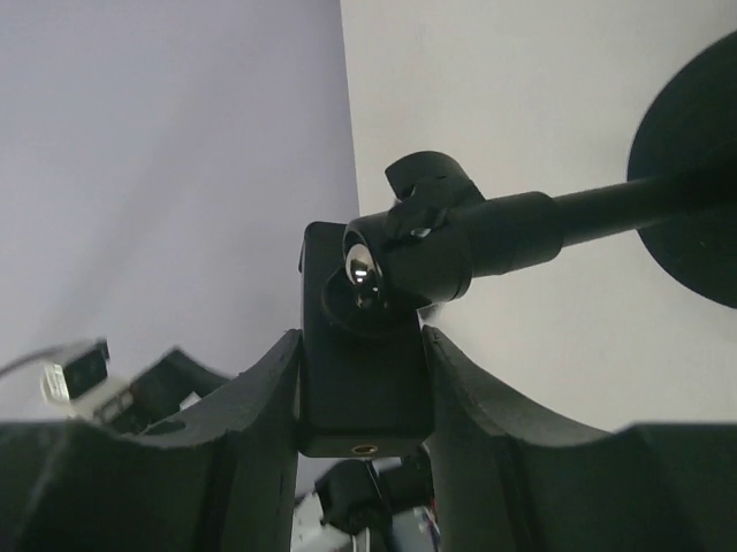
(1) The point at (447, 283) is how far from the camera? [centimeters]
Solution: 11.7
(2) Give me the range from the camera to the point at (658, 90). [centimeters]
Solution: 22.3
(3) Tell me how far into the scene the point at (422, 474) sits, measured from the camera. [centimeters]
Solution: 60.2
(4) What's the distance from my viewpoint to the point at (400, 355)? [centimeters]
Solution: 12.7
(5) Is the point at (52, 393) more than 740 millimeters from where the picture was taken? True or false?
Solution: false
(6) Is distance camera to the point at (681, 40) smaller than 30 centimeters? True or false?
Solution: true
